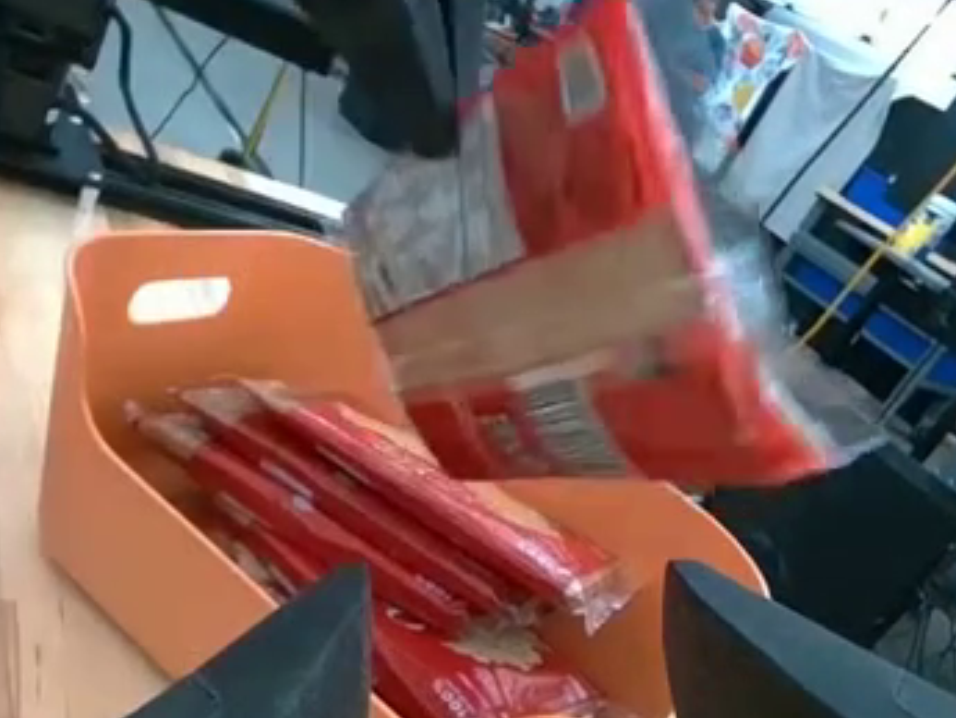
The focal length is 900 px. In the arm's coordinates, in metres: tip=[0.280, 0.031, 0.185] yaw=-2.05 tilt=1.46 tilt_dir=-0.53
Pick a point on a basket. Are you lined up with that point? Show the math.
Basket: at (162, 536)
Going straight down, the gripper lands: below the picture
Gap right in the picture ~ -0.049 m
Gap up in the picture ~ 0.160 m
Picture right, in the arm's axes = (cos(yaw), sin(yaw)) = (cos(-2.05), sin(-2.05)) = (-0.461, -0.887)
Picture up, in the arm's axes = (-sin(yaw), cos(yaw)) = (0.887, -0.461)
Move = gap right * picture right + gap up * picture up = -0.049 * (-0.461, -0.887) + 0.160 * (0.887, -0.461) = (0.165, -0.030) m
Goal = tip + move = (0.280, 0.031) + (0.165, -0.030) = (0.445, 0.001) m
Distance to move = sqrt(0.165**2 + (-0.030)**2) = 0.168 m
Lined up (within 0.02 m)? 0.168 >= 0.02, so no
